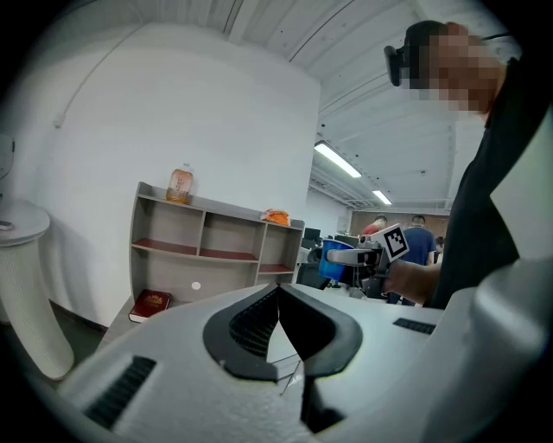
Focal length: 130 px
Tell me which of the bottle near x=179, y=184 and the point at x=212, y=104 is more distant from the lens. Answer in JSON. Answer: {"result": "point at x=212, y=104"}
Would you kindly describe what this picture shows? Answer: A fisheye view from a gripper with black jaws shows a white-walled room with a grey shelf unit, a bottle, a dark red book, a person on the right holding a device with a square marker, and other people in the background.
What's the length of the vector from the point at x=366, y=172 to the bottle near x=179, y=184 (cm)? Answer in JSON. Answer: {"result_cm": 355}
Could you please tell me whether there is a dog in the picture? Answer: No, there isn't.
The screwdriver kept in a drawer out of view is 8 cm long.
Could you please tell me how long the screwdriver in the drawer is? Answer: The screwdriver is 8 cm long.
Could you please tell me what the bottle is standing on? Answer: On top of the grey shelf unit
